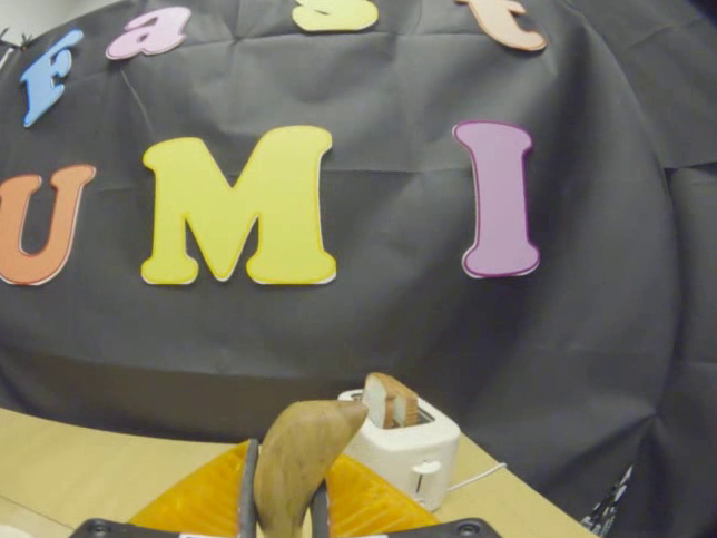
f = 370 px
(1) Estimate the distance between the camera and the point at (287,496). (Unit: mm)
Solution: about 81 millimeters
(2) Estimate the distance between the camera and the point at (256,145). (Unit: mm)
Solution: about 619 millimeters
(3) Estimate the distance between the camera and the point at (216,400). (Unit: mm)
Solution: about 575 millimeters
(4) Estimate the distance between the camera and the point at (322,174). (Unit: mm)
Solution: about 617 millimeters
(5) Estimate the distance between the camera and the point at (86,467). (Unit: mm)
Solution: about 391 millimeters
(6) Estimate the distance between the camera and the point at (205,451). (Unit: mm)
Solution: about 537 millimeters
